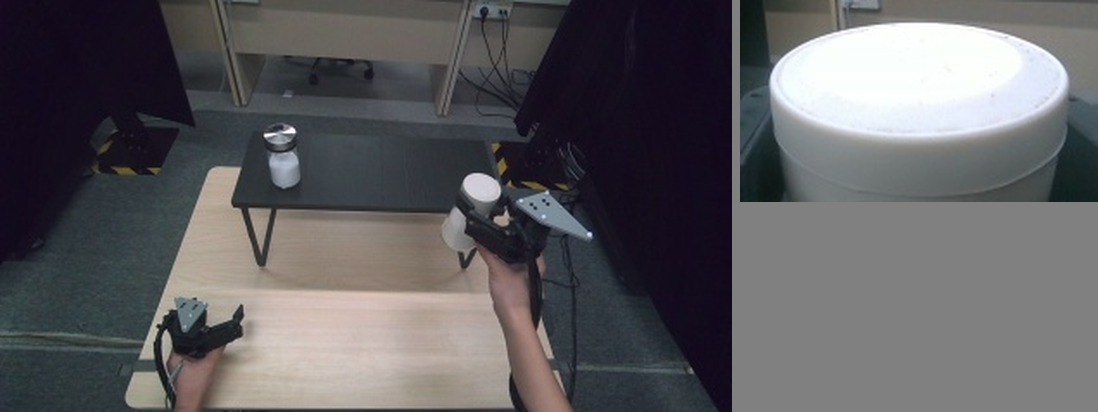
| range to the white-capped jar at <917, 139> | 6.0 cm |
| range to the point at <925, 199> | 6.4 cm |
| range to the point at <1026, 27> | 143.1 cm |
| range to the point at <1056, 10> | 137.7 cm |
